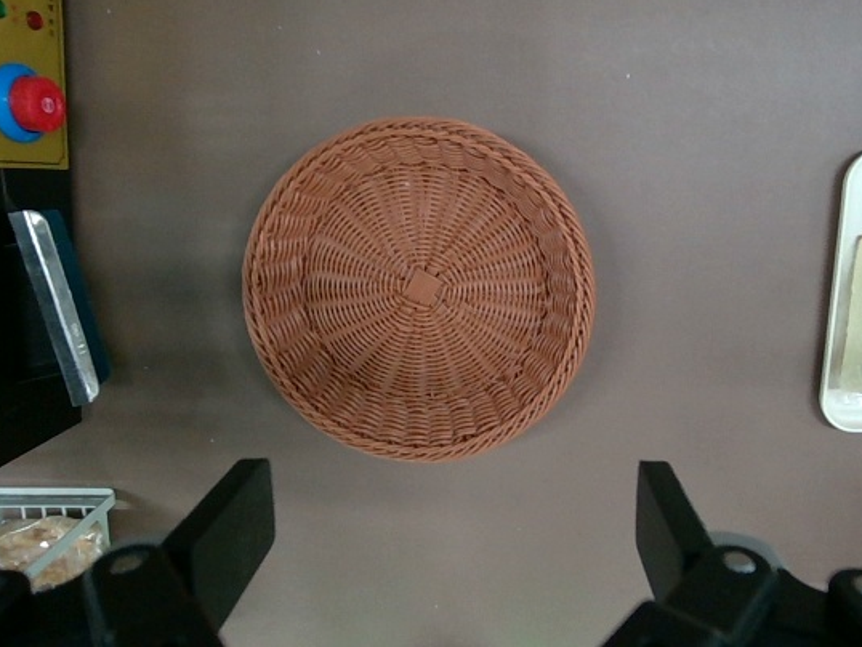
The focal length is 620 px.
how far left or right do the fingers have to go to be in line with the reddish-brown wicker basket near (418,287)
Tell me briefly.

About 63 millimeters left.

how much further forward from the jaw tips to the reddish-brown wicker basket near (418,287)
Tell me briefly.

391 millimeters more.

